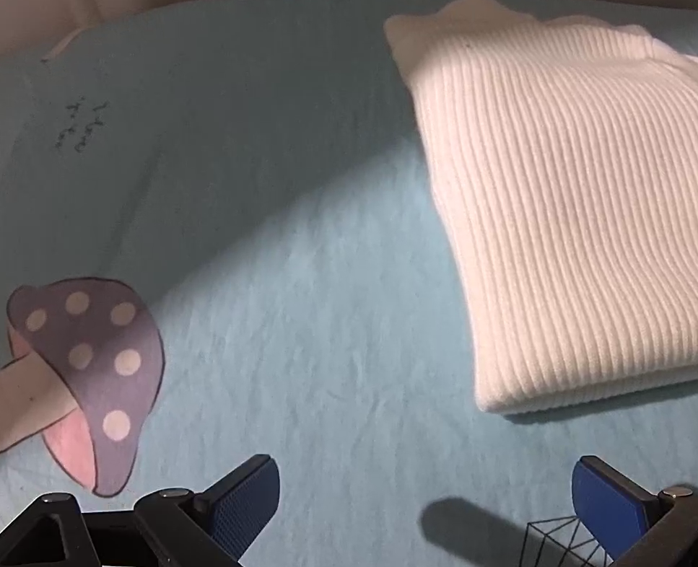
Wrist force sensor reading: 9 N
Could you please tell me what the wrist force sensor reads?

9 N

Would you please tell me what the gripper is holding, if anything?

Nothing, its jaws are empty.

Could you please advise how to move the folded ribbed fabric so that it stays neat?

Support it from underneath, keeping it level.

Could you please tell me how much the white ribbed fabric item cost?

I'm sorry, but its price can't be told from this photo.

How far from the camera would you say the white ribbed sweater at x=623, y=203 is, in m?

0.227 metres

